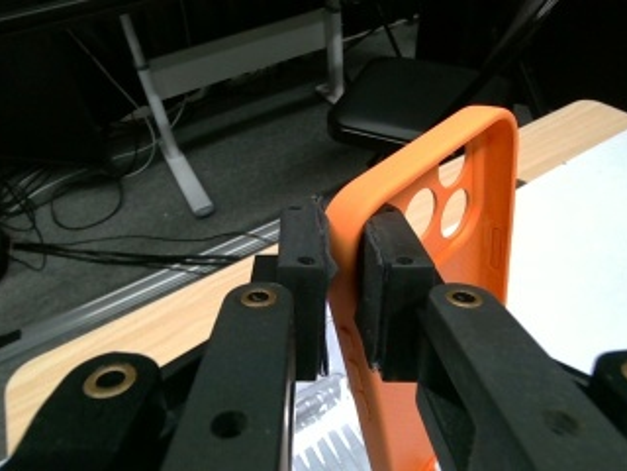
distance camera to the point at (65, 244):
1.39 m
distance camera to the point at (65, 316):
1.19 m
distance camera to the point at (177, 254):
1.33 m
